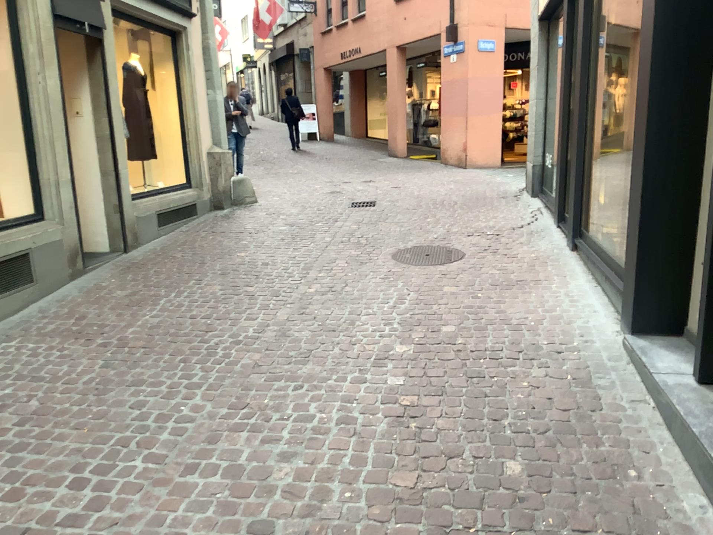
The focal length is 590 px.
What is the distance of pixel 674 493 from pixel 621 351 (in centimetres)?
125

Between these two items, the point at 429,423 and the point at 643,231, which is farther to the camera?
the point at 643,231

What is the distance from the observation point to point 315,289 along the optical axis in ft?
16.0

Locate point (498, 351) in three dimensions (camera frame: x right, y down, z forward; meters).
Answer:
(0.88, 0.50, 3.51)

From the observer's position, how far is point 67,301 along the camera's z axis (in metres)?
4.94

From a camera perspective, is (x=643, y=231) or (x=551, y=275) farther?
(x=551, y=275)

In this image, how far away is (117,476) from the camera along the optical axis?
255 centimetres

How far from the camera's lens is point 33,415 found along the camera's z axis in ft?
10.0

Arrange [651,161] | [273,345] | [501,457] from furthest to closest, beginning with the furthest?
[273,345]
[651,161]
[501,457]

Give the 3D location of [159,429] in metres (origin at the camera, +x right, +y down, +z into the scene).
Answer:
(-0.94, 0.79, 2.90)

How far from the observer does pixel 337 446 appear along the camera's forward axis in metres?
2.69

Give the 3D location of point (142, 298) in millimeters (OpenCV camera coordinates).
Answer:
(-1721, 251, 4871)

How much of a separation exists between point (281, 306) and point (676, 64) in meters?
2.99

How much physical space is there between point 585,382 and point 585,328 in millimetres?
705

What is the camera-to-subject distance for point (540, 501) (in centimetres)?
224

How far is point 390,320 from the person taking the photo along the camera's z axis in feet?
13.5

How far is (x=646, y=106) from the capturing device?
3.15 m

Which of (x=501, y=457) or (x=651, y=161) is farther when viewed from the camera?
(x=651, y=161)

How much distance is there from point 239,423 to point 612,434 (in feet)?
5.72

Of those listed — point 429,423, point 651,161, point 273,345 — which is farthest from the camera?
point 273,345

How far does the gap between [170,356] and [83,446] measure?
1.00m

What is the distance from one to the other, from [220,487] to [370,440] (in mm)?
697

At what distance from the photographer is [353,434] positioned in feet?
9.08
